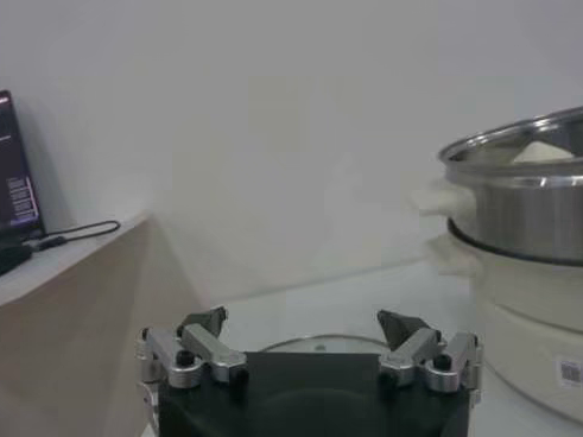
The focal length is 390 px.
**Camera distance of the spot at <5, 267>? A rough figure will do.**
Around 44 cm.

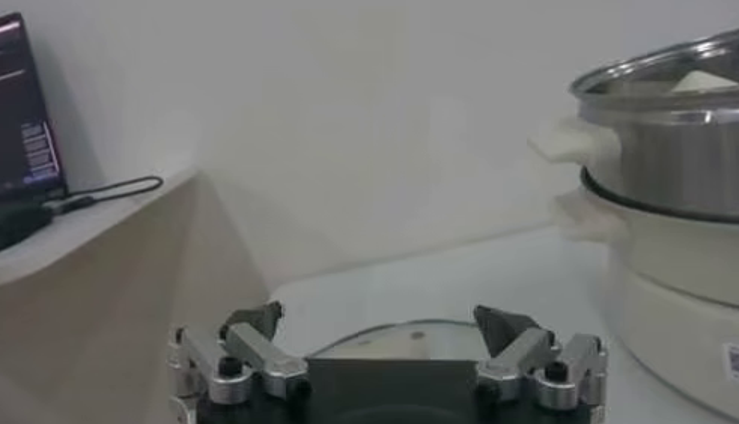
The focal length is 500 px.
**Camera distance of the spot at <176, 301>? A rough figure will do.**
Around 77 cm.

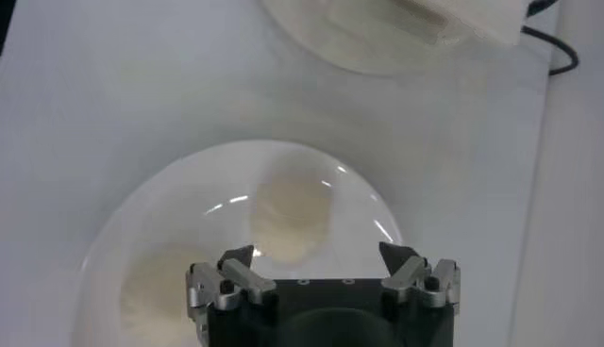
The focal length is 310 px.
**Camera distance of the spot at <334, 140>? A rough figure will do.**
Around 34 cm.

